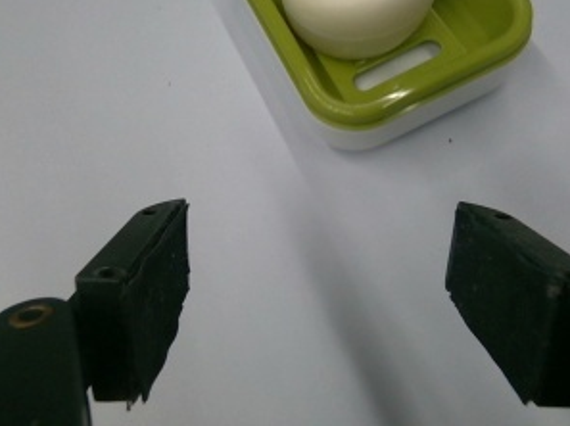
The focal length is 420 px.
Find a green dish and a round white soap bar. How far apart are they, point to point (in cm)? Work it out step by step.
Green dish: at (476, 23), depth ≈ 17.4 cm
Round white soap bar: at (356, 6), depth ≈ 15.8 cm
Offset in the image plane ≈ 5.4 cm
Depth offset = 17.4 - 15.8 = 1.6 cm
Total distance = √(offset in the image plane² + depth offset²) = √(5.4² + 1.6²) = 5.6 cm
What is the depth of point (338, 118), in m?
0.154
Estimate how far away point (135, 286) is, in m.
0.069
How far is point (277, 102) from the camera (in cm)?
19.9
